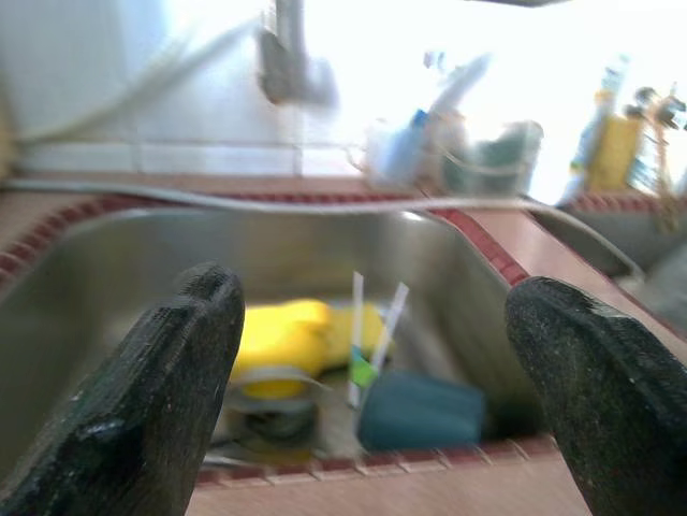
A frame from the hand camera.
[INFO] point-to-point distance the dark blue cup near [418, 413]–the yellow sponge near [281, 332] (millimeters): 135
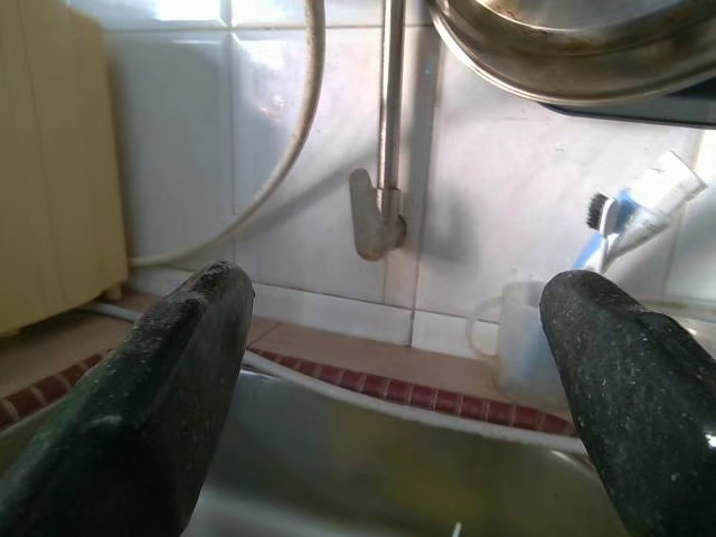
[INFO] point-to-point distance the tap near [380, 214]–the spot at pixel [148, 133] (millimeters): 282
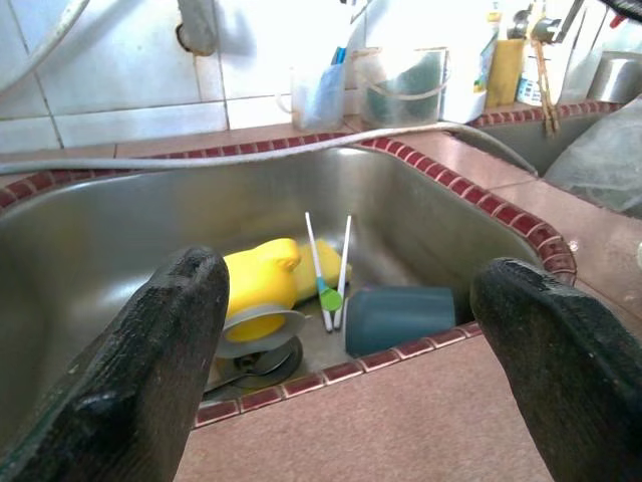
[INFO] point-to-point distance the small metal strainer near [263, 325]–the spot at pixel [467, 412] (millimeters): 251
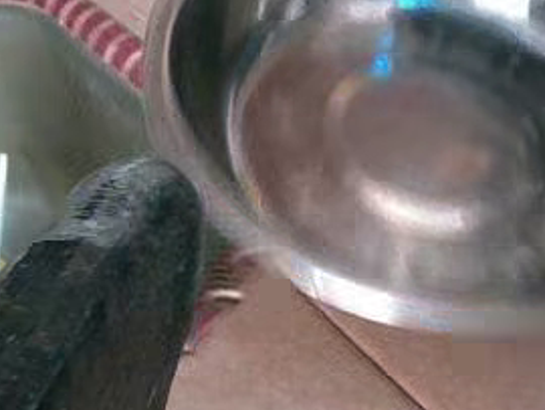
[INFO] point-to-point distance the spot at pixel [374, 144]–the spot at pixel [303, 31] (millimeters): 40
